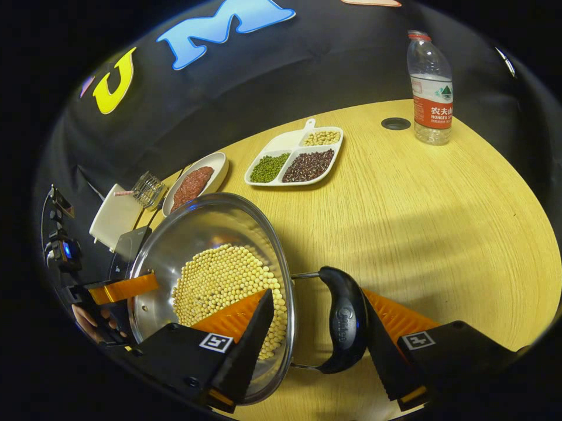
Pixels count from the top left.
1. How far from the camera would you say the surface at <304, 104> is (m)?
0.407 meters
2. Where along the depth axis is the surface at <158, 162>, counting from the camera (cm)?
60.9 centimeters
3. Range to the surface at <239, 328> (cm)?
8.4 centimeters
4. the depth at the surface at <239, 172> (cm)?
38.2 centimeters
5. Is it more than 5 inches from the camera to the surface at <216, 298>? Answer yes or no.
yes
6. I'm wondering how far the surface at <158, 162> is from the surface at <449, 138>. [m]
0.869 meters
